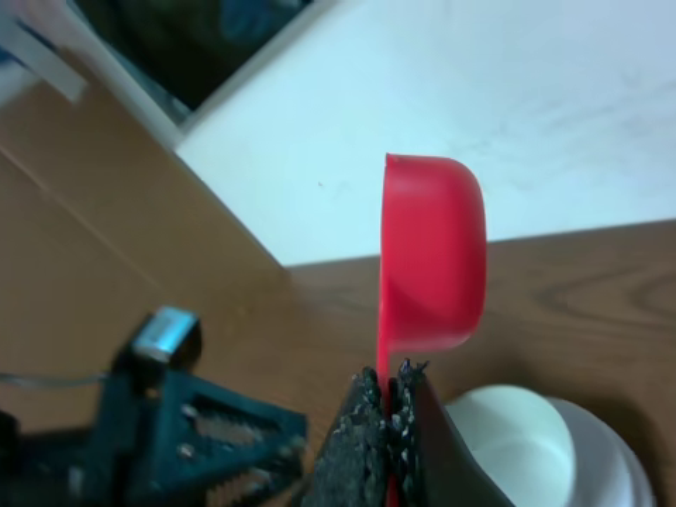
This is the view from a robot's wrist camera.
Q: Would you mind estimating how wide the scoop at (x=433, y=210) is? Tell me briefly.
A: The scoop at (x=433, y=210) is roughly 22 millimeters across.
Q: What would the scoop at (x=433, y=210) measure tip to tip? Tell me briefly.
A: Measured end to end, the scoop at (x=433, y=210) is approximately 41 millimeters.
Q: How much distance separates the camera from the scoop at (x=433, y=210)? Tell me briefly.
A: The scoop at (x=433, y=210) appears at a camera distance of 93 millimeters.
